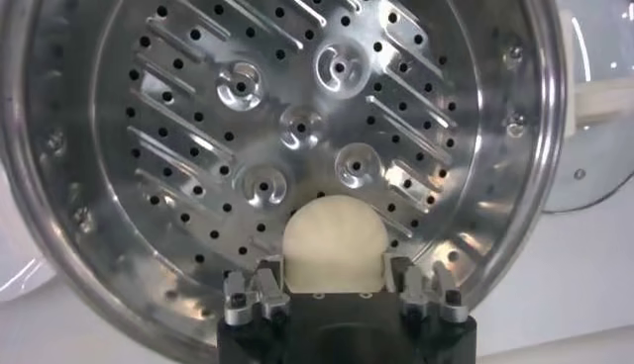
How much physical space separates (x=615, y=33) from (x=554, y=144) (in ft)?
1.200

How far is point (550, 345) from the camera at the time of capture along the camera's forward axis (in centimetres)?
47.5

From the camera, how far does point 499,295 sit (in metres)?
0.462

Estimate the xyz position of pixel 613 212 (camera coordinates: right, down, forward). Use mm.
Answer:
(423, 35, 465)

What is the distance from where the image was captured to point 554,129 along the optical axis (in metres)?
0.191

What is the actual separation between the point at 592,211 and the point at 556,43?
0.396m

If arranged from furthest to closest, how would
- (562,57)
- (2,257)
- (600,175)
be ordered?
(600,175), (2,257), (562,57)

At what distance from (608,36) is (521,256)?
1.002ft

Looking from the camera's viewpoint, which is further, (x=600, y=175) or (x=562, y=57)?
(x=600, y=175)

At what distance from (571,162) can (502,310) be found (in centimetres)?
22.6

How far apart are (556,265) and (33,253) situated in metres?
0.677

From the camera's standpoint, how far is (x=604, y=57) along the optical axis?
1.368ft

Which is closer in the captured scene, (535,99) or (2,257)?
(535,99)

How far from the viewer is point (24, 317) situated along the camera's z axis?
1.253 ft

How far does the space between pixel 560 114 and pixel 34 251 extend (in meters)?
0.511

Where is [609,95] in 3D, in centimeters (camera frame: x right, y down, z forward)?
(31.0, -9.9, 34.5)

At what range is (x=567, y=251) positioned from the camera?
1.529 ft

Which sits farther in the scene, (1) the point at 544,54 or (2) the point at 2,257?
(2) the point at 2,257

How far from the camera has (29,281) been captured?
37.2 centimetres

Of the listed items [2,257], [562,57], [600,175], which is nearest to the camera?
[562,57]

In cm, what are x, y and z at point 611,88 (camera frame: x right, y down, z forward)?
(31.3, -10.7, 34.6)

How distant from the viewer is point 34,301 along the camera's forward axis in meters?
0.380

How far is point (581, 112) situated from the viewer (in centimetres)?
35.2
